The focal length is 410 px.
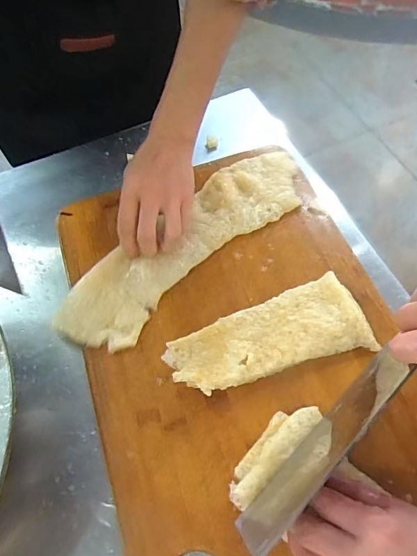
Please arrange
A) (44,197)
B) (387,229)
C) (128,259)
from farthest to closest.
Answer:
(387,229)
(44,197)
(128,259)

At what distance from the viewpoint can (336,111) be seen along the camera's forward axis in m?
1.669

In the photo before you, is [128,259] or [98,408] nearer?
[98,408]

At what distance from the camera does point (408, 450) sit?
0.346 m

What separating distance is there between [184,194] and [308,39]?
1684mm

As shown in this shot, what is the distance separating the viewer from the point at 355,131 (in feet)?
5.347

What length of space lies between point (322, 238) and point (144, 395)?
252 mm

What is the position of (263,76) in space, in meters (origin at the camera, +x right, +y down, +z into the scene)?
(0.211, -0.780, 1.582)

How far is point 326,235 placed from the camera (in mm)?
456

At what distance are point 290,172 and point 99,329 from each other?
0.283 m

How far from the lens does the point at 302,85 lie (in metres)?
1.652

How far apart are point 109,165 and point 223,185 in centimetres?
16.7

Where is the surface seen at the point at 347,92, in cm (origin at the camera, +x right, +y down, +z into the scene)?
(57.1, -75.9, 168.0)

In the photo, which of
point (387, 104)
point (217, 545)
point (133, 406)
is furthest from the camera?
point (387, 104)

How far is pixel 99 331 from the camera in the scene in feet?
1.342

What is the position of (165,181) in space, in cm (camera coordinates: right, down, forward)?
(-4.2, -9.5, 40.1)

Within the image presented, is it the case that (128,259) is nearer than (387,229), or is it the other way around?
(128,259)

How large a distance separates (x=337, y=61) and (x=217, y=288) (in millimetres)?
1649

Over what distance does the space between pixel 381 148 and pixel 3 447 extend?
162.4 centimetres

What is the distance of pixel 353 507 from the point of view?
281 mm

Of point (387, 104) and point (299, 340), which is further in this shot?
point (387, 104)

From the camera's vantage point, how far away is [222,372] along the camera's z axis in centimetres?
36.5

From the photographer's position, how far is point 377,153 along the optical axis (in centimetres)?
153.8
